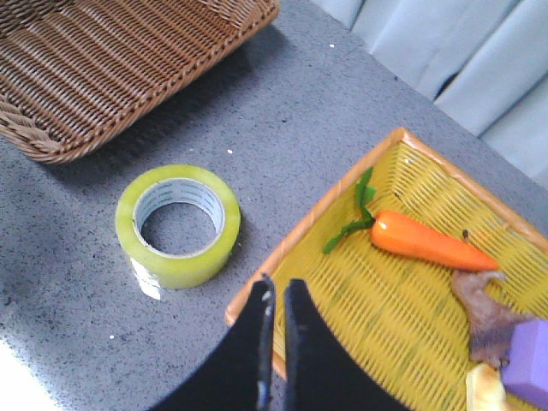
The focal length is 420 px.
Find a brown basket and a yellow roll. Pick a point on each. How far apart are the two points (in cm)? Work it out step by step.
Brown basket: at (88, 66), depth ~ 47.8 cm
Yellow roll: at (177, 183), depth ~ 40.2 cm
Offset in the image plane ~ 17.9 cm
Depth offset = 47.8 - 40.2 = 7.6 cm
Straight-line distance = sqrt(offset in the image plane**2 + depth offset**2) = sqrt(17.9**2 + 7.6**2) = 19.4 cm
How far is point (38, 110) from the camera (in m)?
0.44
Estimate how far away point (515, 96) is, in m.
0.51
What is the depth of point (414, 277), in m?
0.44
